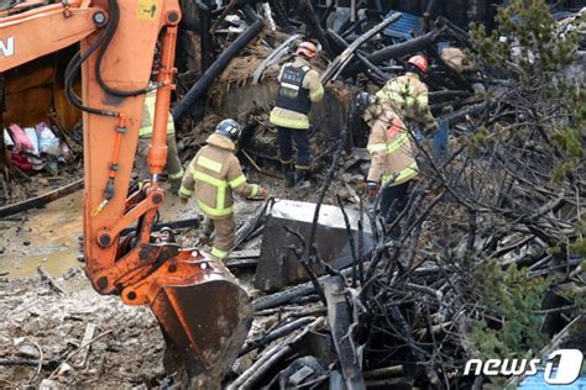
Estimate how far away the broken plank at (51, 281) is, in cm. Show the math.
Edges: (37, 267), (63, 292)
True size ≈ 37.9 cm
Apparent size = √((63 - 37)² + (292 - 267)²) = 36 px
Focal length ≈ 1030 px
Depth = focal length · true size / apparent size = 1030 · 37.9 / 36 = 1084.4 cm
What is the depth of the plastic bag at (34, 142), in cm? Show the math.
Edges: (28, 127), (38, 155)
True size ≈ 39.6 cm
Apparent size = √((38 - 28)² + (155 - 127)²) = 30 px
Depth = focal length · true size / apparent size = 1030 · 39.6 / 30 = 1359.6 cm
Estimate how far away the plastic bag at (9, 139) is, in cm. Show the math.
Edges: (4, 128), (10, 147)
True size ≈ 26.6 cm
Apparent size = √((10 - 4)² + (147 - 128)²) = 20 px
Depth = focal length · true size / apparent size = 1030 · 26.6 / 20 = 1369.9 cm
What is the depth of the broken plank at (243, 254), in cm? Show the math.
Edges: (228, 255), (259, 253)
True size ≈ 32.0 cm
Apparent size = √((259 - 228)² + (255 - 253)²) = 31 px
Depth = focal length · true size / apparent size = 1030 · 32.0 / 31 = 1063.2 cm
